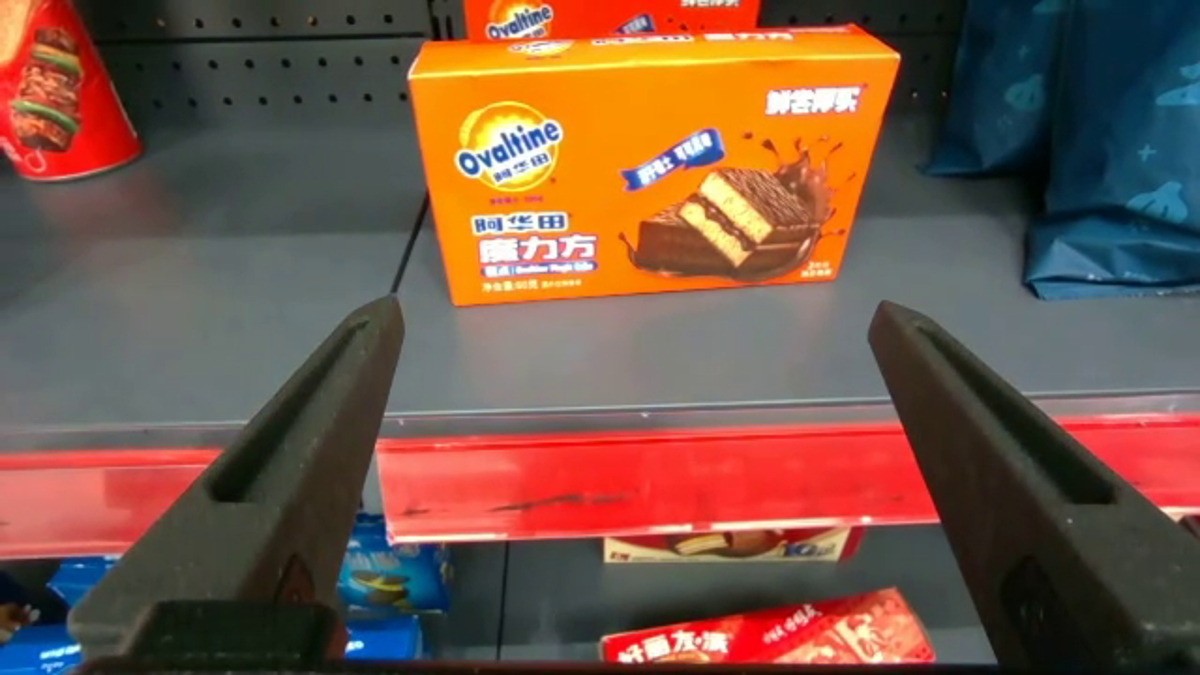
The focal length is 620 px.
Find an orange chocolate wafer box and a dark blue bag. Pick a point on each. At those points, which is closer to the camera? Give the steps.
Orange chocolate wafer box: at (647, 160), depth ≈ 23.9 cm
Dark blue bag: at (1107, 150), depth ≈ 26.9 cm
Depths: 23.9 < 26.9
Answer: orange chocolate wafer box
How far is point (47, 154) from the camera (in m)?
0.361
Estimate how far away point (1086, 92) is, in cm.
28.3
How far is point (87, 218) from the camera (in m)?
0.343
